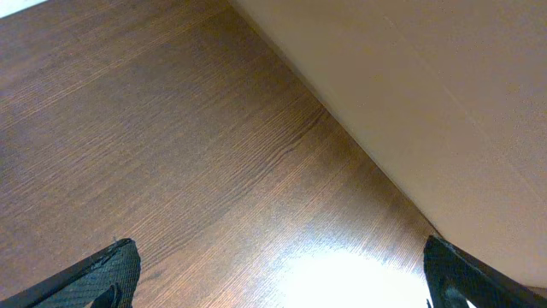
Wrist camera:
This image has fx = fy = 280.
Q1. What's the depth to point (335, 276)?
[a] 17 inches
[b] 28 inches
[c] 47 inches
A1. [a]

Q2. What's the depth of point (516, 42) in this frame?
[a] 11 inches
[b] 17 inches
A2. [a]

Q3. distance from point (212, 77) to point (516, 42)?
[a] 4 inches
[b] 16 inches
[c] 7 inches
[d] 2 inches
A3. [b]

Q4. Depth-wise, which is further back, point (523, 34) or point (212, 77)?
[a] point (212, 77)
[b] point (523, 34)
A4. [a]

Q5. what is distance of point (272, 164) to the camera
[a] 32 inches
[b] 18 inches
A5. [b]

